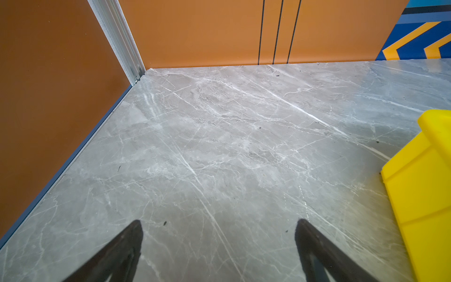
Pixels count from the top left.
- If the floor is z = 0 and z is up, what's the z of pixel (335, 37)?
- 33mm
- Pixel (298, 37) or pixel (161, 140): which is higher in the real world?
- Pixel (298, 37)
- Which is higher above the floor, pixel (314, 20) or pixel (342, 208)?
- Pixel (314, 20)
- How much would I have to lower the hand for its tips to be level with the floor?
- 72mm
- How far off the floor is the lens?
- 175mm
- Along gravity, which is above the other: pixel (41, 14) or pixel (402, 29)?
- Pixel (41, 14)
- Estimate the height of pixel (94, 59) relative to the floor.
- 57mm
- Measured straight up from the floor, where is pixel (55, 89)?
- 55mm
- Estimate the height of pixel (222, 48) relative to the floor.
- 25mm
